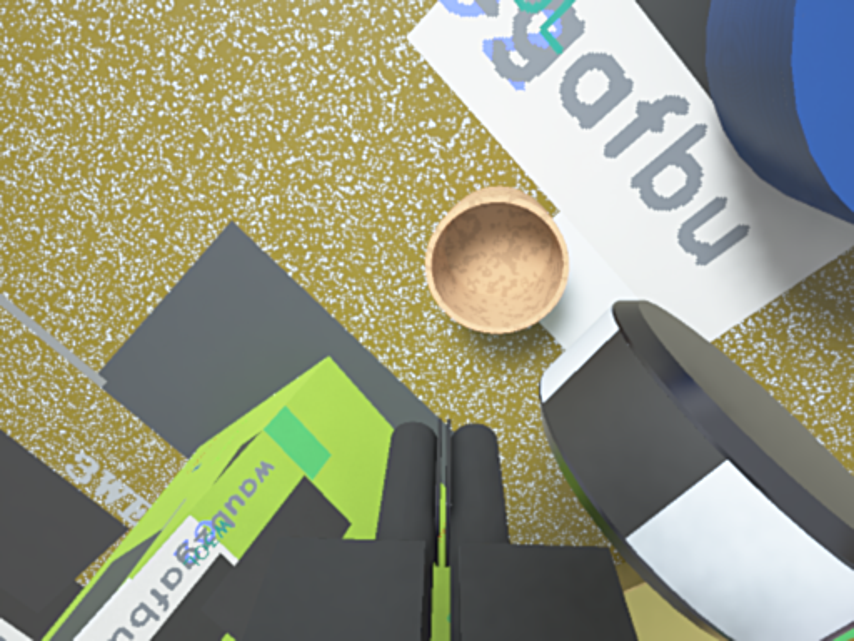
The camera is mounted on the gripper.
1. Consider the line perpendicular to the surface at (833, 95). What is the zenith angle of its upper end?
Approx. 0 deg
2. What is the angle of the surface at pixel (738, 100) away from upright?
Approx. 0 deg
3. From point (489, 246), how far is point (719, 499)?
Approx. 9.0 cm
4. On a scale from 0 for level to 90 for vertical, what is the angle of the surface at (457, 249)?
Approx. 0 deg
